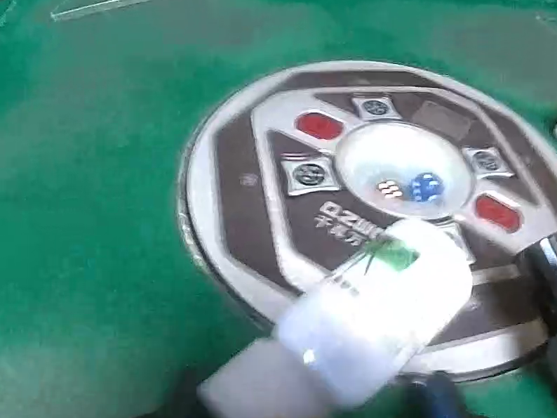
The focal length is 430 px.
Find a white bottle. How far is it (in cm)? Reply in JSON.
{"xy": [349, 336], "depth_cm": 10.8}
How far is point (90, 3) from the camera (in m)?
0.303
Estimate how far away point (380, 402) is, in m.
0.132
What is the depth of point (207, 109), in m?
0.211
